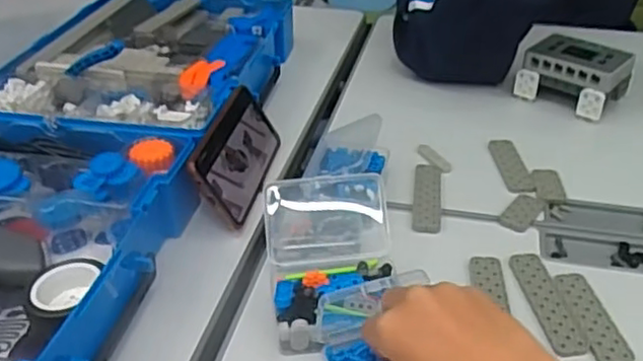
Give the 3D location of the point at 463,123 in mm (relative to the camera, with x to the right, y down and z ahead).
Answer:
(160, -64, 744)

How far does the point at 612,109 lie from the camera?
0.742 metres

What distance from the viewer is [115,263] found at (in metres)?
0.459

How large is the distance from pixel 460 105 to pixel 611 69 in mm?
164

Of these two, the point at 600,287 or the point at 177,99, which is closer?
the point at 600,287

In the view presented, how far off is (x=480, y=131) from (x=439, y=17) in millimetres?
139

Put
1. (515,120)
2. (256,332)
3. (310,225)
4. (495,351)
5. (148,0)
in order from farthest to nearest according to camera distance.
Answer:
(148,0) > (515,120) > (310,225) > (256,332) > (495,351)

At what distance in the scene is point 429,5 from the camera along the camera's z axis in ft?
2.512

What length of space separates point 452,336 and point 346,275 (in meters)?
0.164

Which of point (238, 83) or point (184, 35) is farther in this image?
point (184, 35)

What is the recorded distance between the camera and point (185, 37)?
81.3cm

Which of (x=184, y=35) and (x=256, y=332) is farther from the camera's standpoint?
(x=184, y=35)

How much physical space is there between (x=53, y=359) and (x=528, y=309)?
1.083 feet

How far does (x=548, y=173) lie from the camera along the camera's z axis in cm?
63.5

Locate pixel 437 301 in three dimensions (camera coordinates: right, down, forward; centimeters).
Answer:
(6.3, 6.5, 35.7)

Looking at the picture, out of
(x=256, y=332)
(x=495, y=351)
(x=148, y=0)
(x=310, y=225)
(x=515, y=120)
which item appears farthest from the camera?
(x=148, y=0)

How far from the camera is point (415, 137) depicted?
70.1 centimetres

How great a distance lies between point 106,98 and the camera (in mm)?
666

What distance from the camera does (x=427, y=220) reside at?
0.577m

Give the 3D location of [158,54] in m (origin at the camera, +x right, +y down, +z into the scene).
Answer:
(-0.181, -0.141, 0.739)

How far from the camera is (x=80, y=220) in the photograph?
1.726 ft

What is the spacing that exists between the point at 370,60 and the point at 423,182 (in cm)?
28.7

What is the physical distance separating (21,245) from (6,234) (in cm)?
1.4
